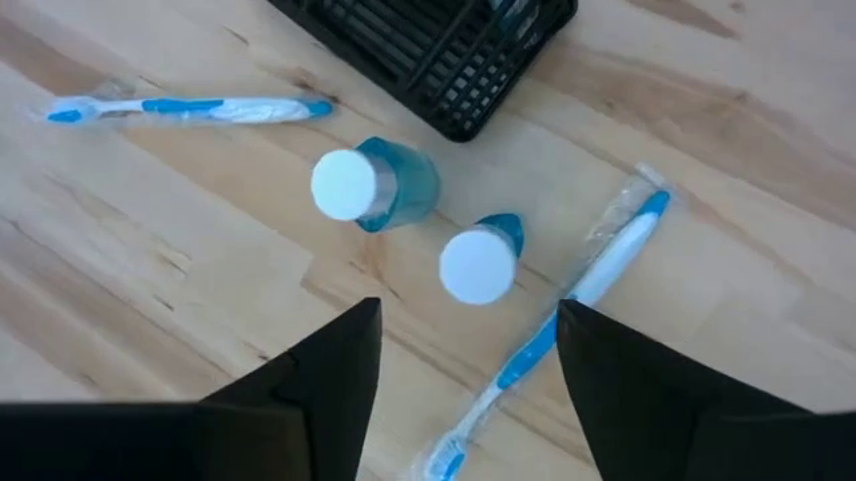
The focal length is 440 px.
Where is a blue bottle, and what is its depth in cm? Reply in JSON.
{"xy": [376, 181], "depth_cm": 13.4}
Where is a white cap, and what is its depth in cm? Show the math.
Location: (476, 258)
Endpoints: (478, 226), (478, 303)
Size in the image = 303 − 226 = 77 px
Physical size ≈ 2.3 cm
Depth = focal length × physical size ÷ size in the image = 440 × 2.3 ÷ 77 = 13.1 cm
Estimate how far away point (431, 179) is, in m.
0.203
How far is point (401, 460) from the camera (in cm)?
24.2
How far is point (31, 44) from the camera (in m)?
0.275
